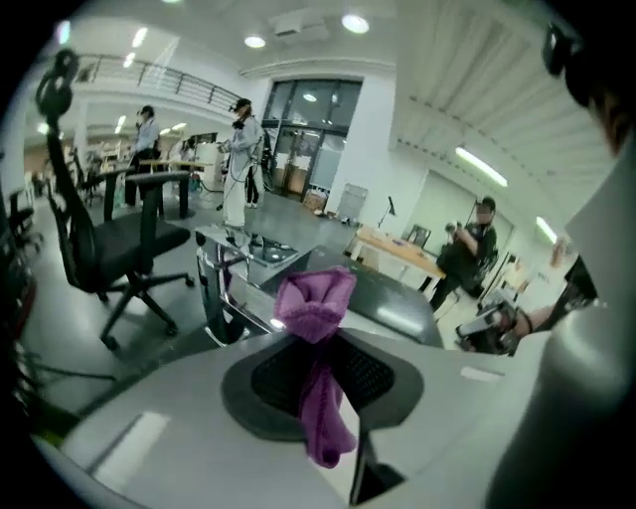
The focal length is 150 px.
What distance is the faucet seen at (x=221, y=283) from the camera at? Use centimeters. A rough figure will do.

13 cm

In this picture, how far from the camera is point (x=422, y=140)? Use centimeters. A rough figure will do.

235 cm

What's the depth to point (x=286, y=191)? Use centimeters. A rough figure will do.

480 cm

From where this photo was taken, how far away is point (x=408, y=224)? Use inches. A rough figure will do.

147 in

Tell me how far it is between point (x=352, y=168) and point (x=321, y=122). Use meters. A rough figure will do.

1.84 m

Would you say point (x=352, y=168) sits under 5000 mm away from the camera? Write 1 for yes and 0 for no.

1

